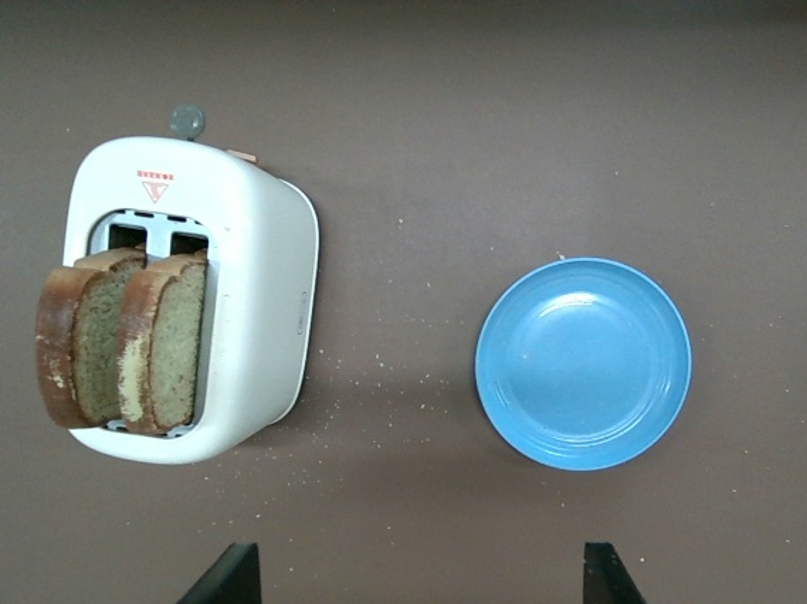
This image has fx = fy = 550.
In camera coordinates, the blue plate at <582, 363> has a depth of 52.4 cm.
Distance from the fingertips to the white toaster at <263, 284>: 27.3 cm.
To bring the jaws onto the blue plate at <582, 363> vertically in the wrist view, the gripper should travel 1.4 cm up.
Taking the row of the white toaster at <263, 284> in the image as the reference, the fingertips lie below it.
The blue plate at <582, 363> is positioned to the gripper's right.
